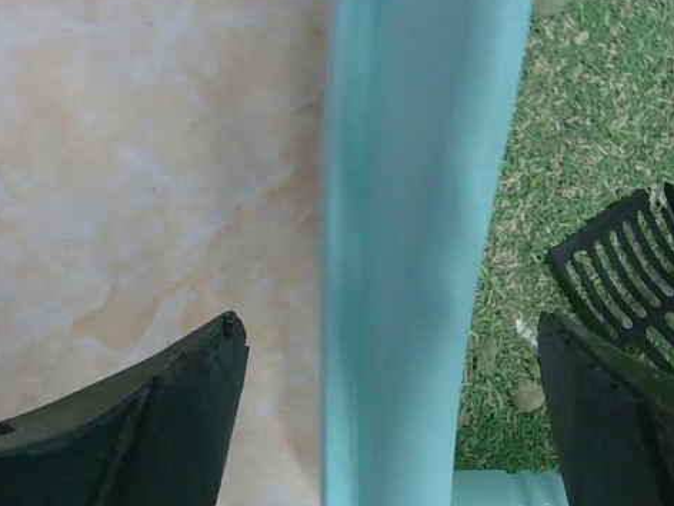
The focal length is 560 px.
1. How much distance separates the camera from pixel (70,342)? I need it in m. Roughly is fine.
Around 0.28 m.
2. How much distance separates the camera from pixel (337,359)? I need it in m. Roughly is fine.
Around 0.20 m.
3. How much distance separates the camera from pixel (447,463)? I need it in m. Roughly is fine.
Around 0.19 m.
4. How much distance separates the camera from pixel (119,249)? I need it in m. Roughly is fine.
Around 0.28 m.
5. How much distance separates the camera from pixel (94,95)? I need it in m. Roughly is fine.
Around 0.28 m.
